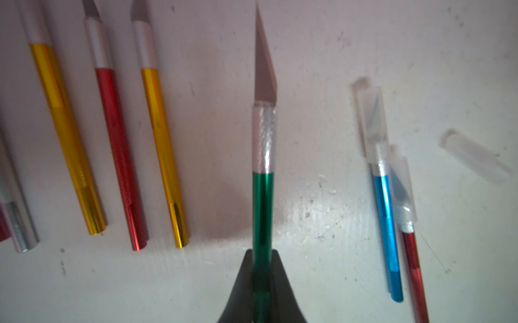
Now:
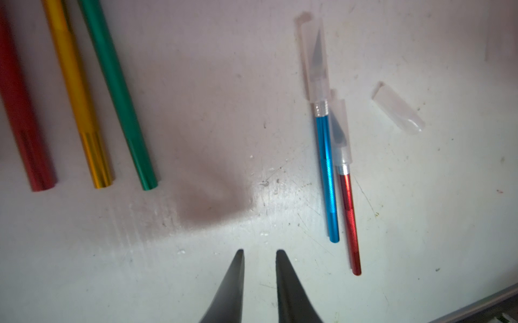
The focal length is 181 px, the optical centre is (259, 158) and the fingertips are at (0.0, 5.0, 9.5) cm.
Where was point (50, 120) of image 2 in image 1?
[146, 193]
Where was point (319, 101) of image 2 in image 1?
[378, 162]
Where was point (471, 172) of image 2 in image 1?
out of view
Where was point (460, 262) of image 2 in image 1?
out of view
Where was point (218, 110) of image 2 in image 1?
[277, 174]
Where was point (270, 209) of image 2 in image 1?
[326, 264]
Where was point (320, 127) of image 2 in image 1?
[380, 185]
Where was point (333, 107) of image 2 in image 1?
[393, 164]
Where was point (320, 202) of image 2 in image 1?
[379, 257]
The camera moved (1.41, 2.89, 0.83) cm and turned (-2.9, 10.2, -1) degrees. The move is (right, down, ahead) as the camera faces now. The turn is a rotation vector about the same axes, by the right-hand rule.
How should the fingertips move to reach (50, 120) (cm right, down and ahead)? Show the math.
Match in image 1: (146, 193)
Lens distortion: small
With the camera's turn undone = (146, 193) rotated by (2.9, -10.2, 1) degrees = (96, 185)
Disparity in y = 185 - 120 = 65 px
Pixels from centre = 185 - 158 = 27 px
Depth = (focal length × move down - pixels from centre × move ahead) / disparity = (181 × 2.89 - 27 × 0.83) / 65 = (523.09 - 22.41) / 65 = 500.68 / 65 = 7.7 cm
Right of the camera ≈ -9.0 cm
Down from the camera ≈ -1.5 cm
Offset = (right, down, depth) - fingertips = (-9.0, -1.5, 7.7) - (0.0, 5.0, 9.5) = (-9.0, -6.5, -1.8) cm
Between the fingers? no
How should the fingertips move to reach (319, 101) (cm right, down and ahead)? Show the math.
Match in image 1: (378, 162)
Lens distortion: small
With the camera's turn undone = (378, 162) rotated by (2.9, -10.2, 1) degrees = (336, 154)
Disparity in y = 154 - 101 = 53 px
Pixels from centre = 154 - 158 = -4 px
Depth = (focal length × move down - pixels from centre × move ahead) / disparity = (181 × 2.89 - (-4) × 0.83) / 53 = (523.09 - (-3.32)) / 53 = 526.41 / 53 = 9.9 cm
Right of the camera = (x - centre x) × depth / focal length = (319 - 259) × 9.9 / 181 = 3.3 cm
Down from the camera = (y - centre y) × depth / focal length = (101 - 158) × 9.9 / 181 = -3.1 cm
Offset = (right, down, depth) - fingertips = (3.3, -3.1, 9.9) - (0.0, 5.0, 9.5) = (3.3, -8.1, 0.4) cm
Between the fingers? no
